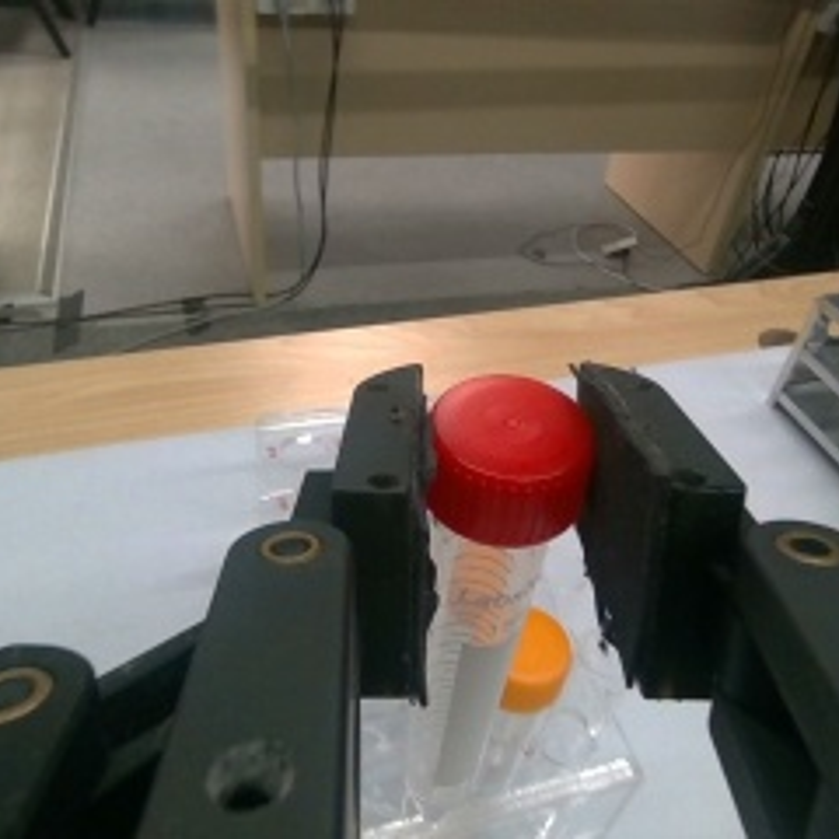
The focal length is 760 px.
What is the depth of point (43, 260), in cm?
175.9
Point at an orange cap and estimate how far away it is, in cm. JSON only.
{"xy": [543, 655], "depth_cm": 16.1}
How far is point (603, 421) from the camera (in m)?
0.10
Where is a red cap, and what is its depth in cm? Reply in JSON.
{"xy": [512, 431], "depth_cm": 10.0}
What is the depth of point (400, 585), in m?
0.08
